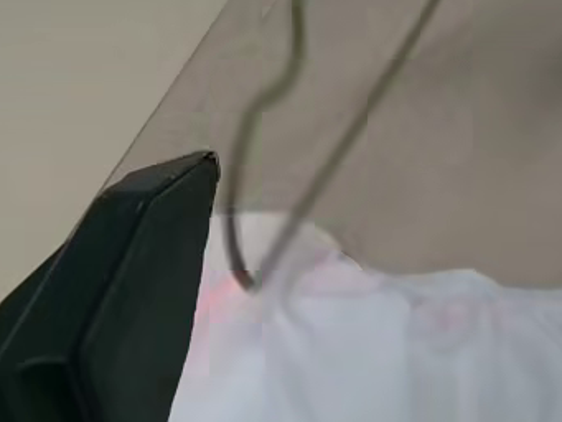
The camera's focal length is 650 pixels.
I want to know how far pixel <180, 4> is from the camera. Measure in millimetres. The camera is 528 millimetres from pixel <180, 4>.
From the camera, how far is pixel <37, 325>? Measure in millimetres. It's about 67 millimetres away.
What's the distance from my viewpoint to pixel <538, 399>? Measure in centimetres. 25 centimetres.
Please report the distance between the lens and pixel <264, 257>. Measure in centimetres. Estimated at 30 centimetres.
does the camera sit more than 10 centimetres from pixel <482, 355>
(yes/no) yes
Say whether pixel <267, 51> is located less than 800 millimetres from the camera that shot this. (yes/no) yes
